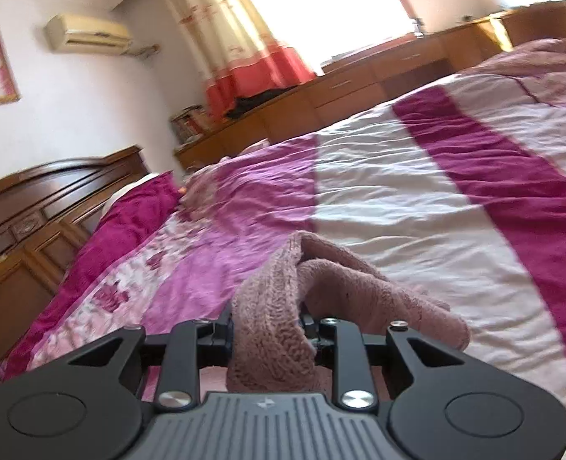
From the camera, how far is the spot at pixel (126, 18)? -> 2.34 m
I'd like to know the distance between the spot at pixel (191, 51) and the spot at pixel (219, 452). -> 2.92 m
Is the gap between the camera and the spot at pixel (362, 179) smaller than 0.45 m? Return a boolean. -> False
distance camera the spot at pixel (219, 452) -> 0.04 m
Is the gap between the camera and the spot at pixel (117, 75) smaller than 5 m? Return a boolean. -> True
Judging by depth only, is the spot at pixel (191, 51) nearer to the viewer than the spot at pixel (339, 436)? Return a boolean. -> False
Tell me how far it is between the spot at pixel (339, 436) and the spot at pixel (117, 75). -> 2.77 m
